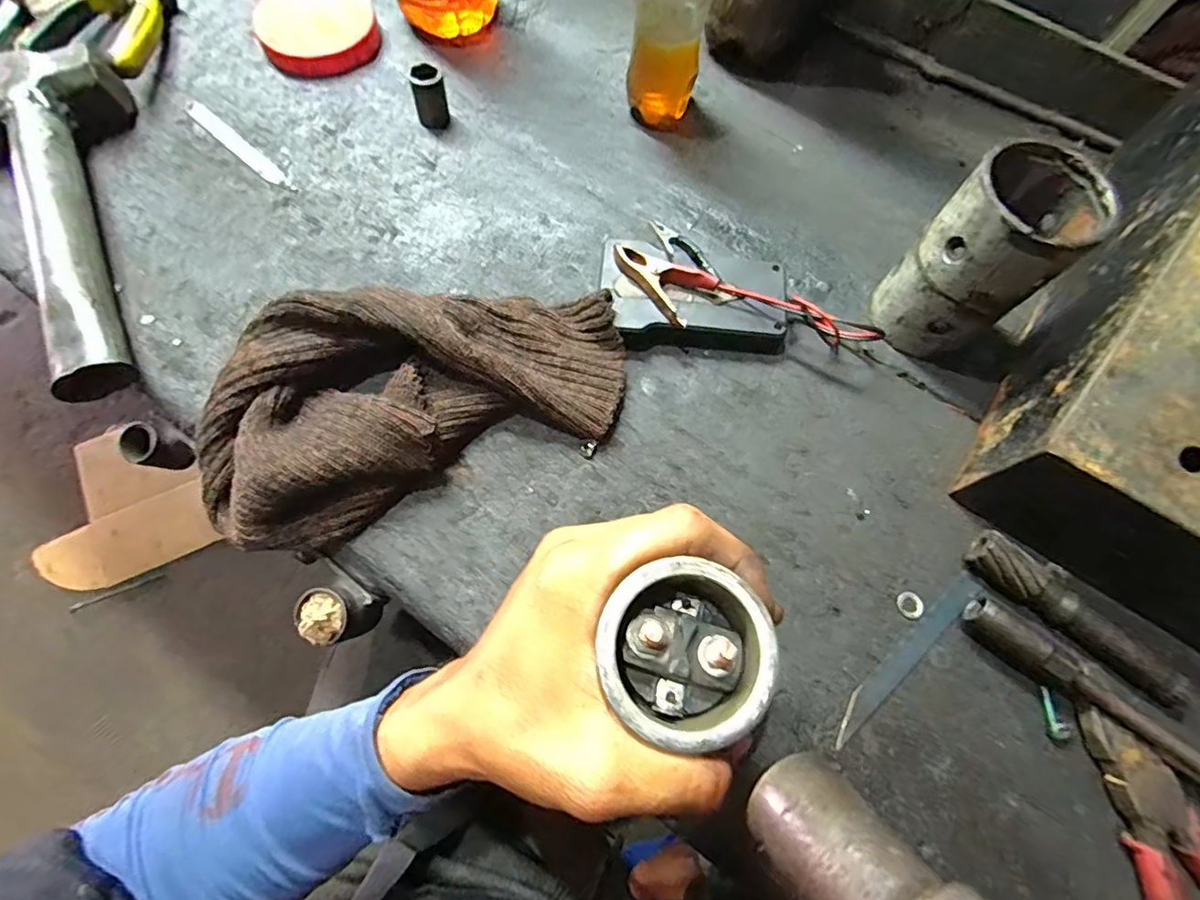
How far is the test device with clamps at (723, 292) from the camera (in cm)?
34.2
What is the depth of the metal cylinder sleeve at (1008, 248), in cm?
31.0
